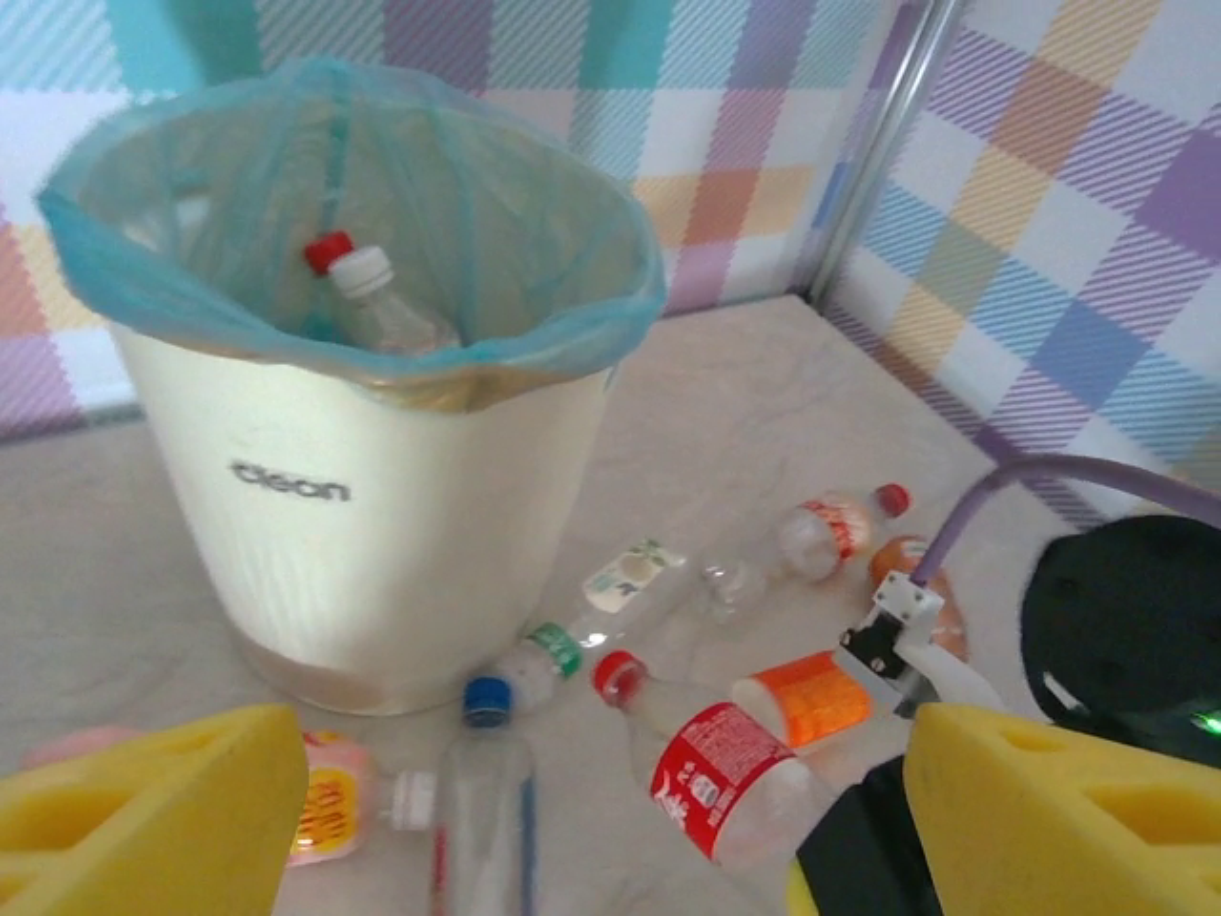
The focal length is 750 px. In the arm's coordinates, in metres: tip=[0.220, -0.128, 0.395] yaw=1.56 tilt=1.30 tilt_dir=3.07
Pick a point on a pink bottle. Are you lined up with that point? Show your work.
Pink bottle: at (346, 802)
Where the gripper would land, going straight down: below the picture
Offset right in the picture ≈ -0.071 m
Offset up in the picture ≈ 0.123 m
Picture right, in the arm's axes = (cos(yaw), sin(yaw)) = (cos(1.56), sin(1.56)) = (0.011, 1.000)
Picture up, in the arm's axes = (-sin(yaw), cos(yaw)) = (-1.000, 0.011)
Move = offset right * picture right + offset up * picture up = -0.071 * (0.011, 1.000) + 0.123 * (-1.000, 0.011) = (-0.124, -0.070) m
Target = tip + move = (0.220, -0.128) + (-0.124, -0.070) = (0.096, -0.198) m
Distance to move = sqrt((-0.124)^2 + (-0.070)^2) = 0.142 m
Lined up (within 0.02 m)? 0.142 >= 0.02, so no
